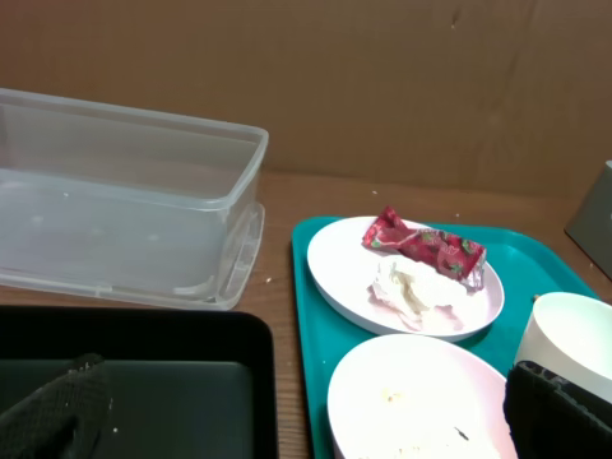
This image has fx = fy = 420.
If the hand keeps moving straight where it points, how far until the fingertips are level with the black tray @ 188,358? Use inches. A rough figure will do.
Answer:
About 6 in, forward only.
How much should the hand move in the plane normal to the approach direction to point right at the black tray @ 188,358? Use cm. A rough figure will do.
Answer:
It's 9 cm to the left and 14 cm down in the gripper's frame.
